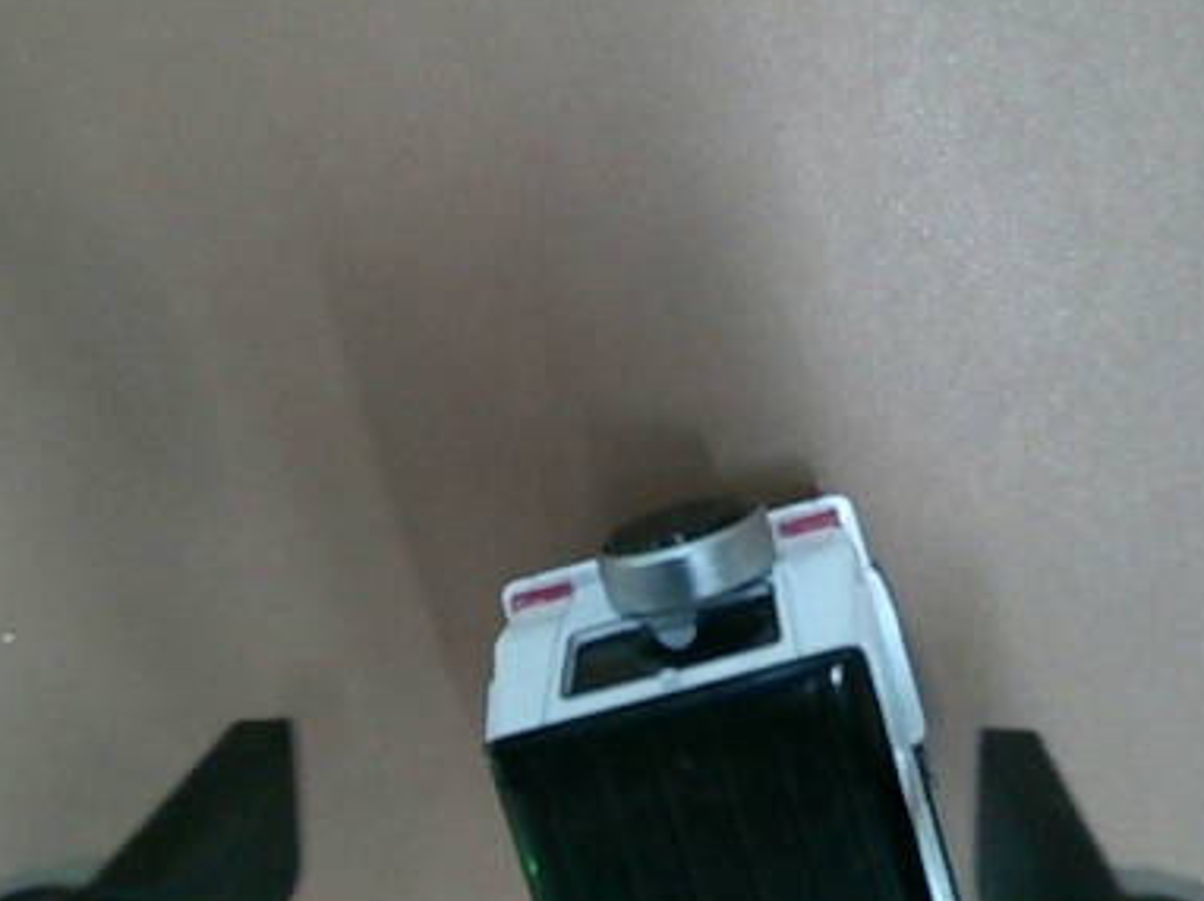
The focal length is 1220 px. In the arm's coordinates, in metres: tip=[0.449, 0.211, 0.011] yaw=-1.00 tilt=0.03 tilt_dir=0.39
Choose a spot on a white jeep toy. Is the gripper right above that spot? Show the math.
White jeep toy: at (717, 773)
Spot straight below the gripper: (649, 763)
Gap right in the picture ≈ 0.009 m
Gap up in the picture ≈ 0.013 m
Picture right, in the arm's axes = (cos(yaw), sin(yaw)) = (cos(-1.00), sin(-1.00)) = (0.540, -0.841)
Picture up, in the arm's axes = (-sin(yaw), cos(yaw)) = (0.841, 0.540)
Move = gap right × picture right + gap up × picture up = 0.009 × (0.540, -0.841) + 0.013 × (0.841, 0.540) = (0.016, -0.001) m
Target = tip + move = (0.449, 0.211) + (0.016, -0.001) = (0.465, 0.210) m
Distance to move = √(0.016² + (-0.001)²) = 0.016 m
Lined up (within 0.02 m)? 0.016 < 0.02, so yes
